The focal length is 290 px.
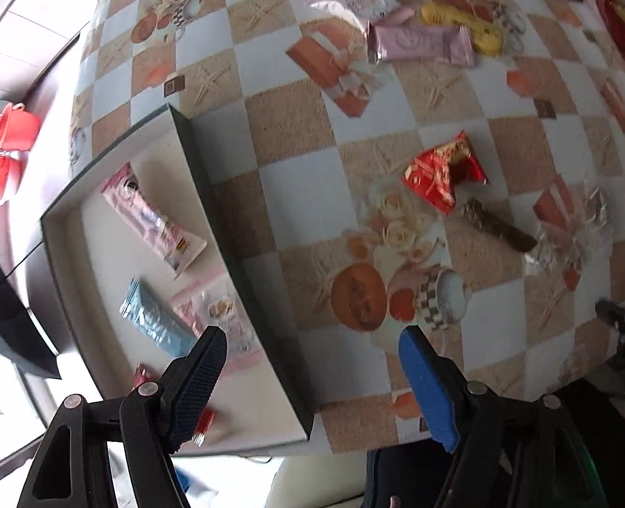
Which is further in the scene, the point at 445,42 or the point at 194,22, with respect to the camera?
the point at 194,22

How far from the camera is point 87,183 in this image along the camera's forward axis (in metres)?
0.211

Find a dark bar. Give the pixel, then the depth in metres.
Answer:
(498, 226), 0.176 metres

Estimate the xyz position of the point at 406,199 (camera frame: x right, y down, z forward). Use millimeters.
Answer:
(67, -39, 196)

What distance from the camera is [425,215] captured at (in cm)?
19.5

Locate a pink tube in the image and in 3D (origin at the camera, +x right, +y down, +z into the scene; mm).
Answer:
[154,219], at (-127, -28, 204)

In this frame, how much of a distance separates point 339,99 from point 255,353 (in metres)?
0.205

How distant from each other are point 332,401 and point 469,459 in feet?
0.608

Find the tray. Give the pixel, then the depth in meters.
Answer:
(207, 200), 0.196 meters

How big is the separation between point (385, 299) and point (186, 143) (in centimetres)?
19.1

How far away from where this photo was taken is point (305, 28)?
0.196 meters

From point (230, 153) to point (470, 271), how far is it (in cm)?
20.7

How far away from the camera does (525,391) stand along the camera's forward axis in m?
0.188

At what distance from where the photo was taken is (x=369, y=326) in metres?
0.206

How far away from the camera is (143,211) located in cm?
20.4

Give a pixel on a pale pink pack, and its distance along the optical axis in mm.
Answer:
(219, 312), 198 mm

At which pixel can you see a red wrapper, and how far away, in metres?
[442, 170], 0.168 metres

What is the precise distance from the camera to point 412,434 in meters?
0.206

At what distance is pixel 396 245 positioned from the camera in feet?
0.655

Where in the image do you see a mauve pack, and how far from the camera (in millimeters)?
[421,42], 169 millimeters

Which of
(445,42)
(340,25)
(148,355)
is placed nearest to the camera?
(445,42)

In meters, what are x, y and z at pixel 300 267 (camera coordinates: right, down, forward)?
(-0.009, 0.010, 0.210)
